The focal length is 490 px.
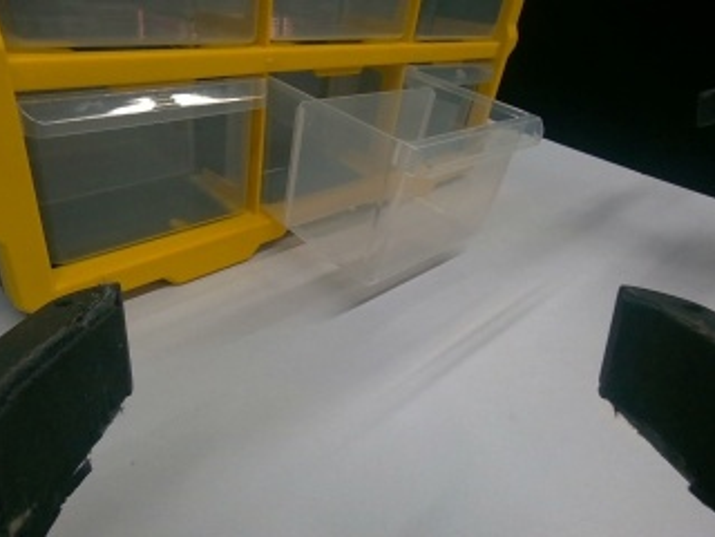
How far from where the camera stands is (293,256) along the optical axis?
0.31m

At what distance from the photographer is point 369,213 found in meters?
0.24

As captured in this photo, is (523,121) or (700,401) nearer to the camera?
(700,401)

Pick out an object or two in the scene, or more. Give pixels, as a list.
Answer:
- clear drawer (407, 168)

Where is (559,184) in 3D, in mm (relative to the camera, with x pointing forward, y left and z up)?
(493, -198, 83)

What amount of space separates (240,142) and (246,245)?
60mm

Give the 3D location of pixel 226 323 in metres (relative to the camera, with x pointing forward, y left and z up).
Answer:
(0.248, 0.068, -0.028)

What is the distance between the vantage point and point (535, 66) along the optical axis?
0.78 metres

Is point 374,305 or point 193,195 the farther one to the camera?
point 374,305

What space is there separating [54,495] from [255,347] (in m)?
0.18

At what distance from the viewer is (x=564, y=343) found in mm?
286

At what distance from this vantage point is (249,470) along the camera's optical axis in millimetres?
183

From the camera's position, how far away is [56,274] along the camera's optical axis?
0.22m

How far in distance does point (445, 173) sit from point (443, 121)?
10.4 cm

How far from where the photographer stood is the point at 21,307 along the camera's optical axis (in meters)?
0.20

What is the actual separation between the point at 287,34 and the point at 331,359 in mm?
171

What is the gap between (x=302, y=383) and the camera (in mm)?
224

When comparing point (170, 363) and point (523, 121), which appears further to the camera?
point (523, 121)
